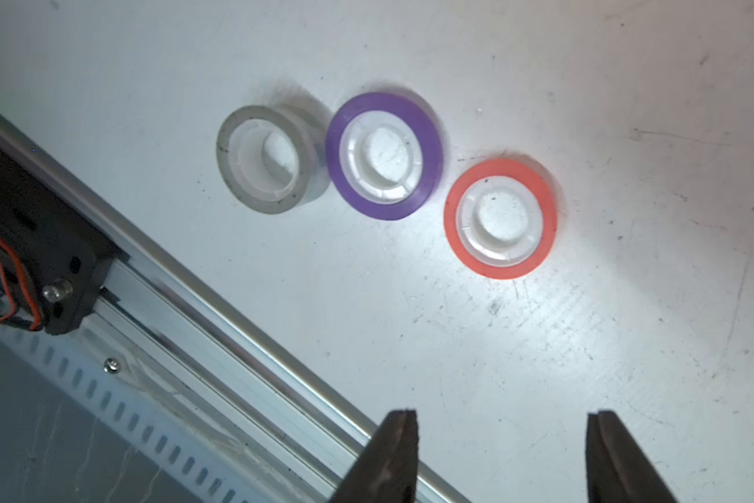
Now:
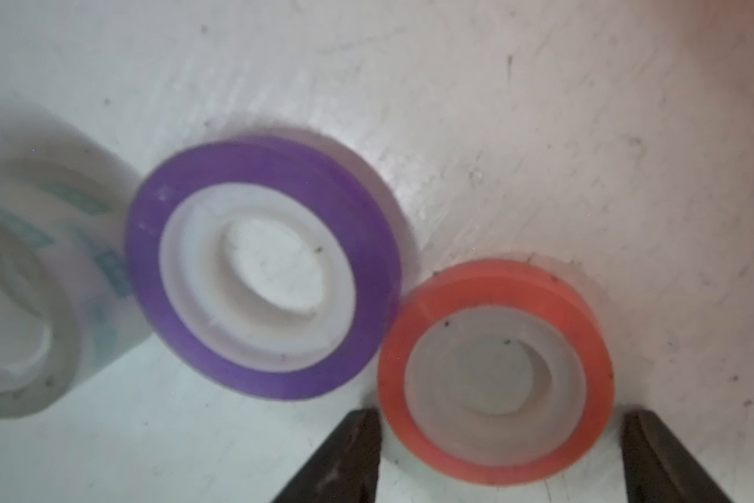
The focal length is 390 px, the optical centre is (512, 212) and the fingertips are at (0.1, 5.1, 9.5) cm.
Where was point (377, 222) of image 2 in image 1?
[434, 133]
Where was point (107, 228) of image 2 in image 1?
[317, 134]
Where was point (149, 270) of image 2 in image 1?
[334, 152]
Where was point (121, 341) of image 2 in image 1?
[317, 191]
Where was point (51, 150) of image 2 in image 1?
[295, 100]
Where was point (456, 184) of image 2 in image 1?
[469, 116]
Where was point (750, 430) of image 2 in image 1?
[623, 255]
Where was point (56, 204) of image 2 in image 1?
[301, 120]
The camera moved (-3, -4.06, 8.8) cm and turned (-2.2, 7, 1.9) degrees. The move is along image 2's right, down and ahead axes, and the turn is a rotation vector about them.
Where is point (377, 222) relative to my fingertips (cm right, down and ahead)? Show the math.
In image 1: (434, 133)
Lens distortion: small, but non-square pixels can throw off triangulation
Depth by eye ≈ 8.0 cm
Right of the camera = (x - centre x) × depth / focal length = (377 - 512) × 8.0 / 390 = -2.8 cm
Down from the camera = (y - centre y) × depth / focal length = (222 - 212) × 8.0 / 390 = 0.2 cm
Offset = (right, down, depth) - fingertips = (-2.8, 0.2, 8.0) - (0.1, 5.1, 9.5) = (-2.9, -4.9, -1.5) cm
Between the fingers? no
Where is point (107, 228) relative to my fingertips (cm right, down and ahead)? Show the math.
In image 1: (317, 134)
Lens distortion: small
Corrected for the turn = (317, 134) rotated by (2.2, -7, -1.9) degrees = (248, 120)
Shift in x = 248 - 107 = 141 px
Pixels from centre = 248 - 512 = -264 px
Depth = (focal length × move right - pixels from centre × move ahead) / shift = (390 × (-3) - (-264) × 8.8) / 141 = (-1170 - (-2323.2)) / 141 = 1153.2 / 141 = 8.2 cm
Right of the camera = (x - centre x) × depth / focal length = (107 - 512) × 8.2 / 390 = -8.5 cm
Down from the camera = (y - centre y) × depth / focal length = (228 - 212) × 8.2 / 390 = 0.3 cm
Offset = (right, down, depth) - fingertips = (-8.5, 0.3, 8.2) - (0.1, 5.1, 9.5) = (-8.6, -4.8, -1.3) cm
Between the fingers? no
